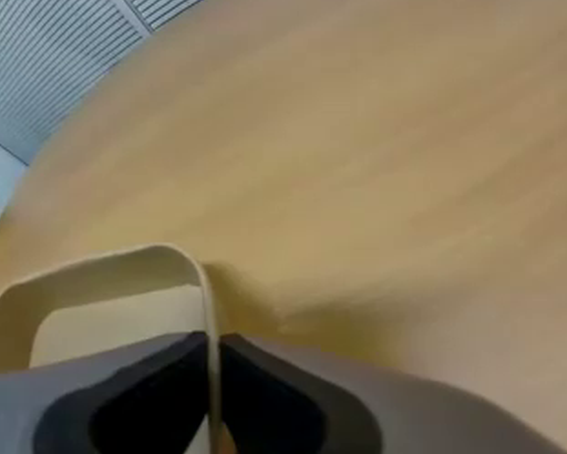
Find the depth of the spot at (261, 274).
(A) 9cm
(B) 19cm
B
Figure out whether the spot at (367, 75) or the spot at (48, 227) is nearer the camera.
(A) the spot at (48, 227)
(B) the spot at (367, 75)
B
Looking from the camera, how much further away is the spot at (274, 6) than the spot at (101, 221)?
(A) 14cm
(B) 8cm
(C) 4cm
A
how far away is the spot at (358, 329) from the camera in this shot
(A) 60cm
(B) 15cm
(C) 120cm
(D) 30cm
B
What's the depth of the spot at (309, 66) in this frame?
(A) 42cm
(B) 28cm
B
